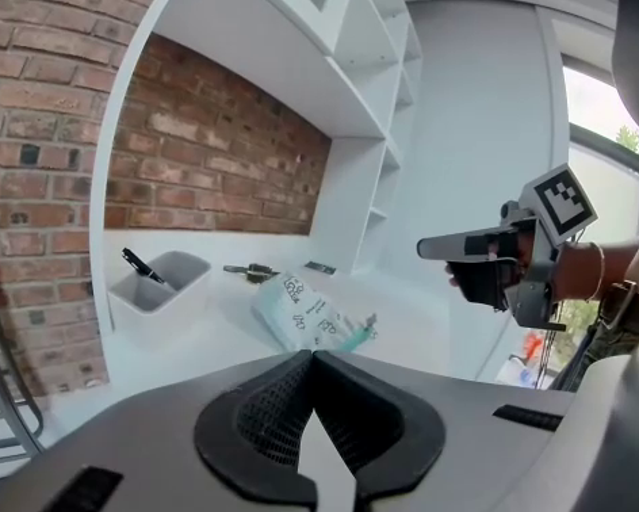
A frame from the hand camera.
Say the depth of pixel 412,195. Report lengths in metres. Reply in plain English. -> The z-distance from the camera to pixel 412,195 is 0.942 m.
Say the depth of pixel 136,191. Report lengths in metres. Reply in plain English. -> The z-distance from the camera to pixel 136,191 is 0.367 m.
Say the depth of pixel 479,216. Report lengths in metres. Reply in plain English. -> The z-distance from the camera to pixel 479,216 is 0.833 m.
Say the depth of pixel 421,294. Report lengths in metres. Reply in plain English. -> The z-distance from the camera to pixel 421,294 is 0.734 m.
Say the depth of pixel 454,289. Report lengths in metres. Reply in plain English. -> The z-distance from the camera to pixel 454,289 is 0.911 m.
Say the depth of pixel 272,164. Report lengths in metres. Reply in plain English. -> The z-distance from the camera to pixel 272,164 is 0.685 m.
